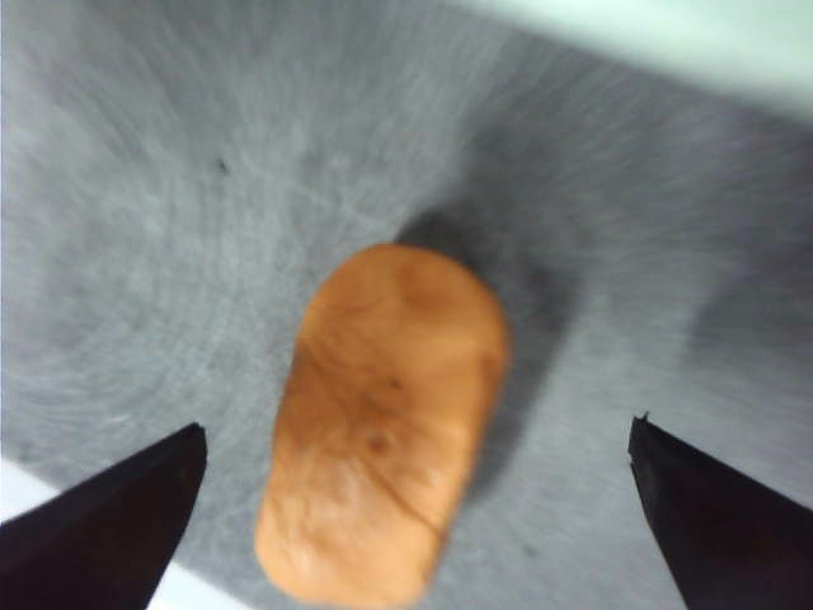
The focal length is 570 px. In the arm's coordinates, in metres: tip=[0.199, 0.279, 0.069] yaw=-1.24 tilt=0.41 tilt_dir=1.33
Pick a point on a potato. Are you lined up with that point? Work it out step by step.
Potato: at (384, 417)
Where the gripper would land: (421, 440)
Error right in the picture ≈ -0.009 m
Error up in the picture ≈ 0.004 m
Picture right, in the arm's axes = (cos(yaw), sin(yaw)) = (cos(-1.24), sin(-1.24)) = (0.325, -0.946)
Picture up, in the arm's axes = (-sin(yaw), cos(yaw)) = (0.946, 0.325)
Move = error right × picture right + error up × picture up = -0.009 × (0.325, -0.946) + 0.004 × (0.946, 0.325) = (0.001, 0.010) m
Goal = tip + move = (0.199, 0.279) + (0.001, 0.010) = (0.200, 0.289) m
Length of the move = √(0.001² + 0.010²) = 0.010 m
Lined up (within 0.02 m)? 0.010 < 0.02, so yes
